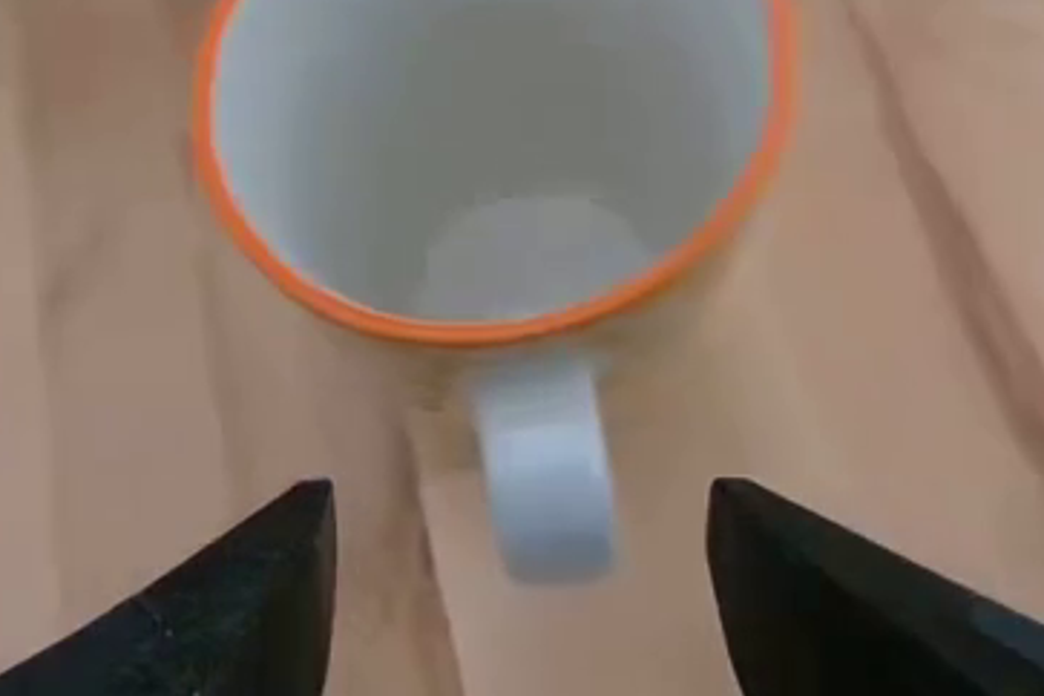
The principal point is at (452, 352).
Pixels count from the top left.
With the camera at the origin and axes x right, y forward, z up, what are the coordinates of the handle in cm?
Answer: (1.1, 12.9, -0.6)
Relative to the camera, what is the 3D location of the mug? Give three values in cm along the axes x right, y forward, z up.
Answer: (0.8, 16.3, 6.1)
